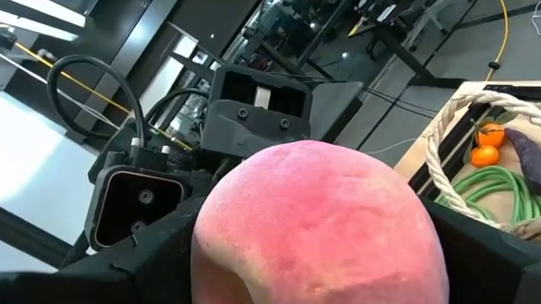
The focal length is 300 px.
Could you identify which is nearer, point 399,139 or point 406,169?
point 406,169

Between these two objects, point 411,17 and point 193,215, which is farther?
point 411,17

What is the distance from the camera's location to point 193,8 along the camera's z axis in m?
3.172

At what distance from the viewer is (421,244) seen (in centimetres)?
6.9

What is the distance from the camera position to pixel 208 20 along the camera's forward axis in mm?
3219

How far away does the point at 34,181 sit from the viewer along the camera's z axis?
2.862 meters

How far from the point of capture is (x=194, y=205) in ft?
0.314

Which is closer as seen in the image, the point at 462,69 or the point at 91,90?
the point at 462,69

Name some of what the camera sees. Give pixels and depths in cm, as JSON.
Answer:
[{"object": "eggplant", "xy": [533, 157], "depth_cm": 42.1}]

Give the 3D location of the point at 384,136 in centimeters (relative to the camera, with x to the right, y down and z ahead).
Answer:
(97.7, -13.4, 254.3)

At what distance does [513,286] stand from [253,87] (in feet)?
0.483

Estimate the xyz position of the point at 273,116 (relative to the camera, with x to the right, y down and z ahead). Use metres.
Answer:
(0.002, -0.019, 0.167)

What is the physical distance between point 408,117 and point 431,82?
1.173 ft

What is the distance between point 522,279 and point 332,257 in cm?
3.8

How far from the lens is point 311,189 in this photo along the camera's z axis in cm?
7.7

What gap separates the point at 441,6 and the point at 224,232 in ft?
11.821

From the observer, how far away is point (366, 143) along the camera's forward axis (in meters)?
2.705

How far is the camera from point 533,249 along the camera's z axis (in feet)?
0.213
